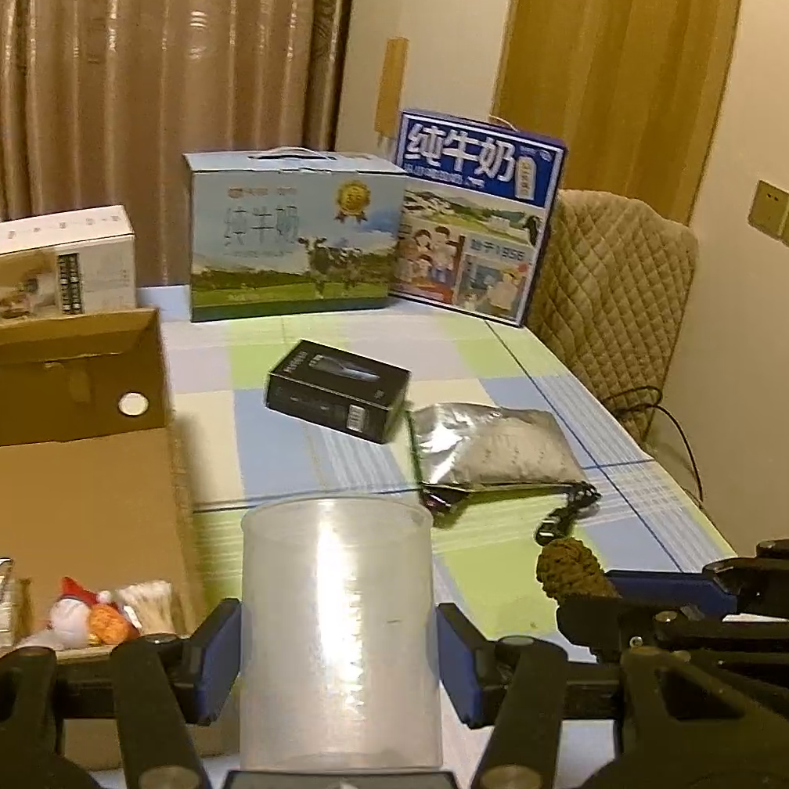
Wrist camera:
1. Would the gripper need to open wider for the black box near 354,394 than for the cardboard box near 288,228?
no
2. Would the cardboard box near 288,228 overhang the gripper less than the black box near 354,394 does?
no
